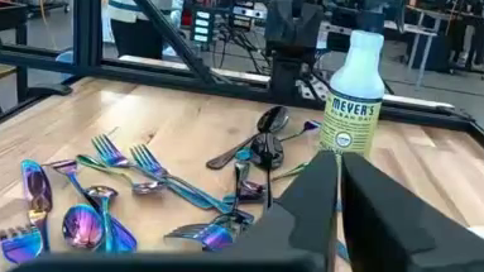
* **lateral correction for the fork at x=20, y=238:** left
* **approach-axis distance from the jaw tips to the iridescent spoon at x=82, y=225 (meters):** 0.19
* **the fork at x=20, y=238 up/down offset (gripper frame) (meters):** down: 0.16
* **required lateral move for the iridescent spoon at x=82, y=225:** left
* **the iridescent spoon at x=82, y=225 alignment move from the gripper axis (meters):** left: 0.19, down: 0.16
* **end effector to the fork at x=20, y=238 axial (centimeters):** 17
